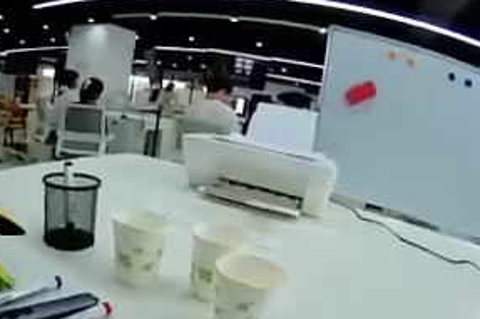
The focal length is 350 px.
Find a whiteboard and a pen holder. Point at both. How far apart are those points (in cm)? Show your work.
Whiteboard: at (435, 151), depth ≈ 99.4 cm
Pen holder: at (72, 201), depth ≈ 47.7 cm
Gap across the image ≈ 103.7 cm
Depth gap = 99.4 - 47.7 = 51.7 cm
Total distance = √(gap across the image² + depth gap²) = √(103.7² + 51.7²) = 115.9 cm
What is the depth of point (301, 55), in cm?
450.1
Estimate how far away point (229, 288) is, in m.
0.321
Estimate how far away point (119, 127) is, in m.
3.874
